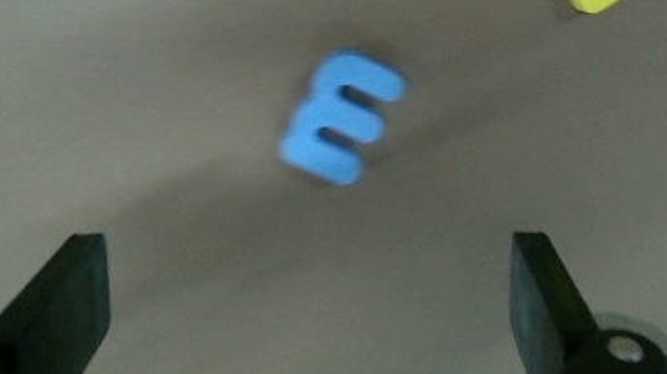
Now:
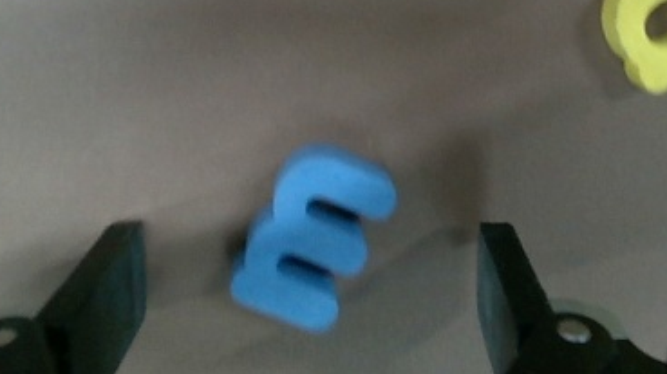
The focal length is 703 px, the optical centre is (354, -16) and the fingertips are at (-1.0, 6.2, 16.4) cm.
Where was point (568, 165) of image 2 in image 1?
[529, 67]
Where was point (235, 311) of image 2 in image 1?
[281, 169]
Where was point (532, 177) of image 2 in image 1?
[503, 76]
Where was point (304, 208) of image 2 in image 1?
[335, 92]
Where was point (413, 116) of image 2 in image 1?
[415, 28]
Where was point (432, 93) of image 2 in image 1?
[430, 11]
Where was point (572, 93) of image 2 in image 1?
[531, 14]
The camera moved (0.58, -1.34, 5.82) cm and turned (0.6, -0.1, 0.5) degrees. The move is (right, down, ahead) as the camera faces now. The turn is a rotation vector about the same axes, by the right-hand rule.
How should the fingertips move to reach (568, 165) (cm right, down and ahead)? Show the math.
In image 1: (529, 67)
Lens distortion: small
Corrected for the turn = (529, 67) rotated by (-0.6, 0.1, -0.5) degrees = (531, 73)
Parallax in y = 73 - 165 = -92 px
Pixels from centre = 73 - (-16) = 89 px
Depth = (focal length * move down - pixels from centre * move ahead) / parallax = (703 * (-1.34) - 89 * 5.82) / (-92) = (-942.02 - 517.98) / (-92) = -1460 / (-92) = 15.9 cm
Right of the camera = (x - centre x) * depth / focal length = (568 - 354) * 15.9 / 703 = 4.8 cm
Down from the camera = (y - centre y) * depth / focal length = (165 - (-16)) * 15.9 / 703 = 4.1 cm
Offset = (right, down, depth) - fingertips = (4.8, 4.1, 15.9) - (-1.0, 6.2, 16.4) = (5.8, -2.1, -0.5) cm
If I closed now, would that point be between the fingertips? no
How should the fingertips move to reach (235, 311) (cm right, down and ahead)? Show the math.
In image 1: (281, 169)
Lens distortion: small
Corrected for the turn = (281, 169) rotated by (-0.6, 0.1, -0.5) degrees = (284, 177)
Parallax in y = 177 - 311 = -134 px
Pixels from centre = 177 - (-16) = 193 px
Depth = (focal length * move down - pixels from centre * move ahead) / parallax = (703 * (-1.34) - 193 * 5.82) / (-134) = (-942.02 - 1123.26) / (-134) = -2065.28 / (-134) = 15.4 cm
Right of the camera = (x - centre x) * depth / focal length = (235 - 354) * 15.4 / 703 = -2.6 cm
Down from the camera = (y - centre y) * depth / focal length = (311 - (-16)) * 15.4 / 703 = 7.2 cm
Offset = (right, down, depth) - fingertips = (-2.6, 7.2, 15.4) - (-1.0, 6.2, 16.4) = (-1.6, 1.0, -1.0) cm
If I closed now, would that point be between the fingertips? yes
